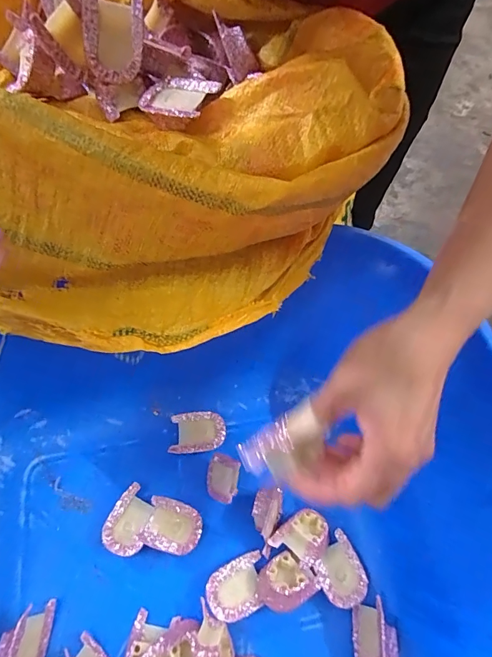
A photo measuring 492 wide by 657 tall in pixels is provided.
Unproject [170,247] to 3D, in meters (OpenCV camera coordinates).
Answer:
(-0.055, -0.058, 0.293)

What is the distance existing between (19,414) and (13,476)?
0.196 ft

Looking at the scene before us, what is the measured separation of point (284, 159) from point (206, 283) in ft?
0.388

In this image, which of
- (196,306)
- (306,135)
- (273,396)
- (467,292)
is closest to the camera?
(467,292)

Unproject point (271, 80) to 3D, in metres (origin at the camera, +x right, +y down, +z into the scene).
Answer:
(0.017, -0.169, 0.281)

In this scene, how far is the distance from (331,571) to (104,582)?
0.204 metres

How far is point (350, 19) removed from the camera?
30.8 cm

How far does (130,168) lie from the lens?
0.794 ft

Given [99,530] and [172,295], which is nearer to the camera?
[172,295]

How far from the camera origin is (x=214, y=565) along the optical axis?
368mm

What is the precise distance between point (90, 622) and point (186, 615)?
0.082 m

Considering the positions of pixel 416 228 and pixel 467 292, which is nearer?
pixel 467 292

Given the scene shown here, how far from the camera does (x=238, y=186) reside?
24.6cm

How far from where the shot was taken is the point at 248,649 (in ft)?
1.109

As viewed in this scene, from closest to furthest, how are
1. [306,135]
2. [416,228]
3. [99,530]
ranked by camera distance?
[306,135], [99,530], [416,228]

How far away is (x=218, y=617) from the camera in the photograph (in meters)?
0.330

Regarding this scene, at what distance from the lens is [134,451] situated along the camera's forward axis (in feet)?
1.356

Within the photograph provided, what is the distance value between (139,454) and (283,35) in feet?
1.328

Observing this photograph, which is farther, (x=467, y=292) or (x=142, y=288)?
(x=142, y=288)

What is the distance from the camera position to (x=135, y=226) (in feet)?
0.894

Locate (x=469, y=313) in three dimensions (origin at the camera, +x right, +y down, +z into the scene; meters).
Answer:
(0.123, -0.008, 0.228)

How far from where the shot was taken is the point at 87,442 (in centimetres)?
41.5

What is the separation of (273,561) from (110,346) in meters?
0.233
